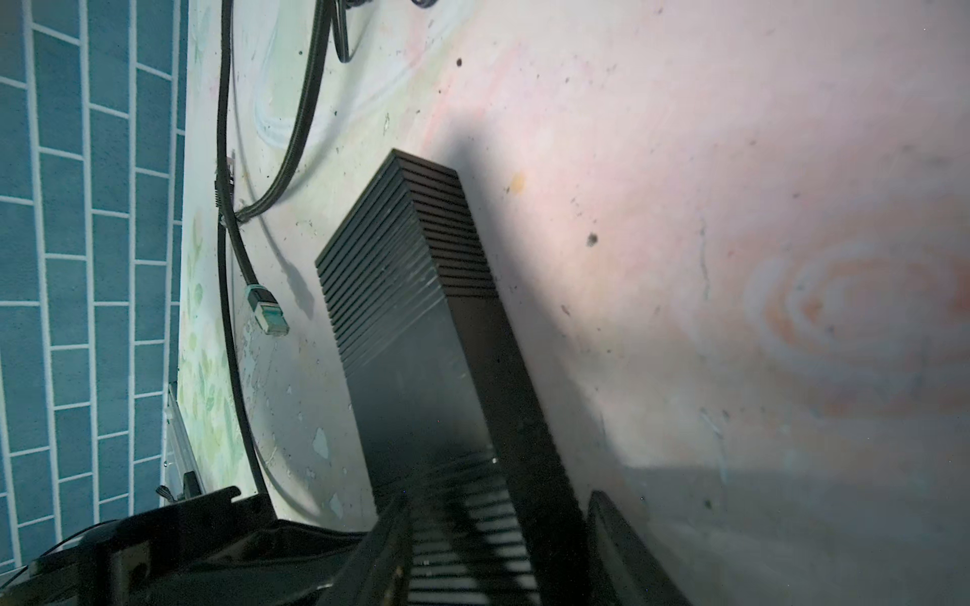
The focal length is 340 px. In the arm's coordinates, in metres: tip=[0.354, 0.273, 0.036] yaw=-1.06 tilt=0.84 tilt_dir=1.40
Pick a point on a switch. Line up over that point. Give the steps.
Switch: pixel (420, 324)
Spot straight below the gripper: (489, 512)
Gap right in the picture ≈ -0.020 m
Gap up in the picture ≈ 0.049 m
Picture right, in the arm's axes = (cos(yaw), sin(yaw)) = (cos(-1.06), sin(-1.06)) = (0.489, -0.872)
Picture up, in the arm's axes = (-sin(yaw), cos(yaw)) = (0.872, 0.489)
Move = gap right * picture right + gap up * picture up = -0.020 * (0.489, -0.872) + 0.049 * (0.872, 0.489) = (0.033, 0.041) m
Goal = tip + move = (0.354, 0.273) + (0.033, 0.041) = (0.387, 0.314) m
Length of the move = sqrt(0.033^2 + 0.041^2) = 0.053 m
Lined up before the move (within 0.02 m)? 0.053 >= 0.02, so no
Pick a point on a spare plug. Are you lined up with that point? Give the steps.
Spare plug: pixel (268, 314)
Spot straight below the gripper: (489, 512)
Gap right in the picture ≈ -0.173 m
Gap up in the picture ≈ 0.056 m
Picture right, in the arm's axes = (cos(yaw), sin(yaw)) = (cos(-1.06), sin(-1.06)) = (0.489, -0.872)
Picture up, in the arm's axes = (-sin(yaw), cos(yaw)) = (0.872, 0.489)
Move = gap right * picture right + gap up * picture up = -0.173 * (0.489, -0.872) + 0.056 * (0.872, 0.489) = (-0.036, 0.178) m
Goal = tip + move = (0.354, 0.273) + (-0.036, 0.178) = (0.318, 0.451) m
Length of the move = sqrt((-0.036)^2 + 0.178^2) = 0.182 m
Lined up (within 0.02 m)? 0.182 >= 0.02, so no
